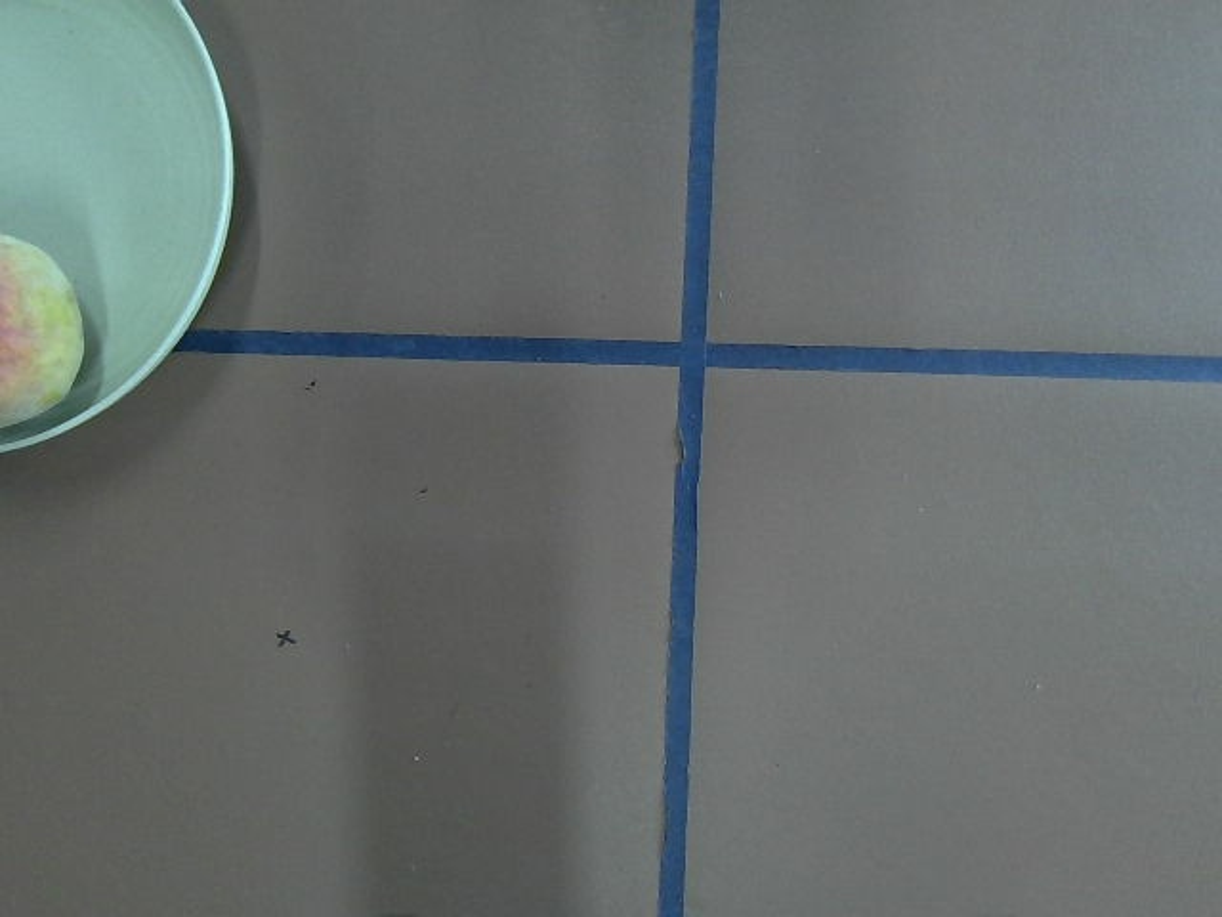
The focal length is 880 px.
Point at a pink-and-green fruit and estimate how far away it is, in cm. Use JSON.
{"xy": [41, 314], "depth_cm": 32.6}
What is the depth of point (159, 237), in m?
0.366
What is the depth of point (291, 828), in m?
0.371
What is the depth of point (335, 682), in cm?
37.0
